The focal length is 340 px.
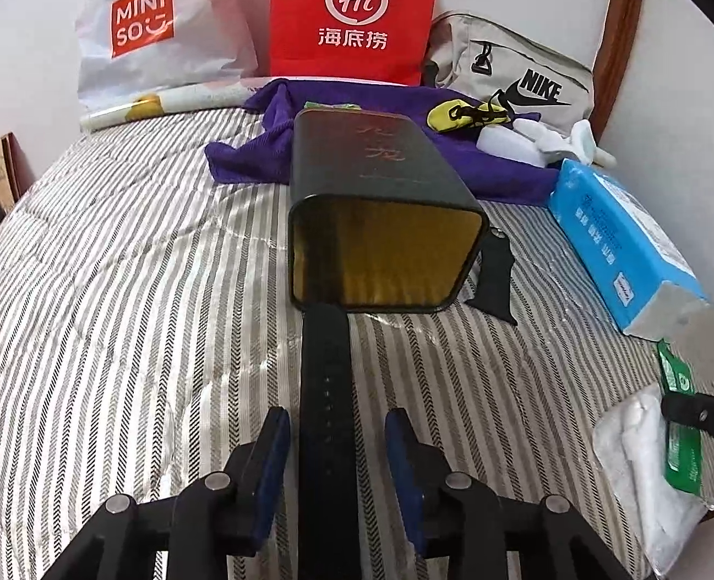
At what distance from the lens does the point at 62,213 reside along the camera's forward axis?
19.7 cm

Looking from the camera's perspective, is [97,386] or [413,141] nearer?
[97,386]

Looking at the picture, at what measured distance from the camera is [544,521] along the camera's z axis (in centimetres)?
5.4

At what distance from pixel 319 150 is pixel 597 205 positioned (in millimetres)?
215

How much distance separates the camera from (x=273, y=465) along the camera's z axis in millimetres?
84

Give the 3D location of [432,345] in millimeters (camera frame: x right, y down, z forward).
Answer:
(36, 25, 155)

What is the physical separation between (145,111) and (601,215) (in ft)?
1.601

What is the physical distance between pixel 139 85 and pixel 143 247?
0.308m

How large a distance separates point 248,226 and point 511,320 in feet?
0.535

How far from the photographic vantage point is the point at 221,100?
1.128ft

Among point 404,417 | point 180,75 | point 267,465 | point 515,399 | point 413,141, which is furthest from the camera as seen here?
point 180,75

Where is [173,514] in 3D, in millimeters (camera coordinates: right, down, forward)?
(-41, 49, 55)

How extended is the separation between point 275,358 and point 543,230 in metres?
0.243

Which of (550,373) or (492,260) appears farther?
(492,260)

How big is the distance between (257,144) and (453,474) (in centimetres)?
21.5

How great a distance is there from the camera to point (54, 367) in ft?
0.371

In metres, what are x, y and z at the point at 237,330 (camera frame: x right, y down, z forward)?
(-0.054, 0.018, 0.145)

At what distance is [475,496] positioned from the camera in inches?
2.56

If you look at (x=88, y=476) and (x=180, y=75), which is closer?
(x=88, y=476)

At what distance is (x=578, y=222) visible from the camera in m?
0.237

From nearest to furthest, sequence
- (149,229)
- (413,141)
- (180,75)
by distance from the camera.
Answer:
(413,141) → (149,229) → (180,75)

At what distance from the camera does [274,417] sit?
110 mm

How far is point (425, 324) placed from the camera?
0.534 ft
